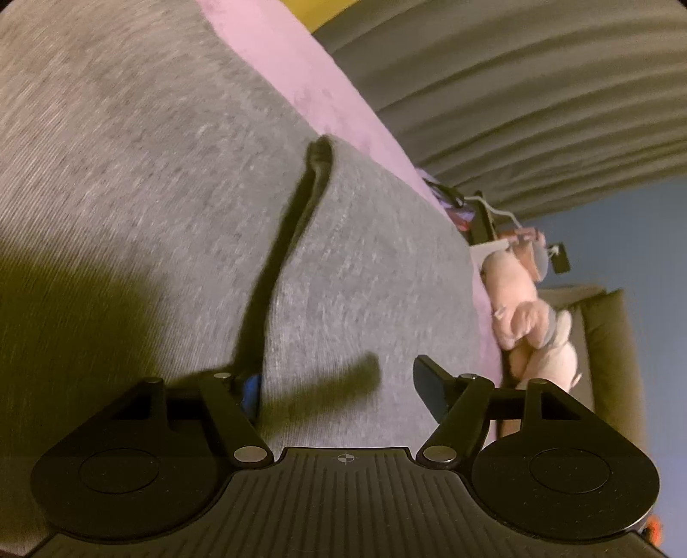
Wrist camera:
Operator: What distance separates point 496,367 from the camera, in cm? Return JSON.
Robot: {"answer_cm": 66.5}
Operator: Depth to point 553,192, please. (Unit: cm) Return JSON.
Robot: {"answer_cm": 149.6}
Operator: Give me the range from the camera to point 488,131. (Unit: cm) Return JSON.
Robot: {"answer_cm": 122.0}
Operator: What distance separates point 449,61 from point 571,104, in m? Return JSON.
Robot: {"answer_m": 0.604}
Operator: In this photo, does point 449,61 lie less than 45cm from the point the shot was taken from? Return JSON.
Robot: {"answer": false}
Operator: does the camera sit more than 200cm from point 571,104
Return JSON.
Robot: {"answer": false}
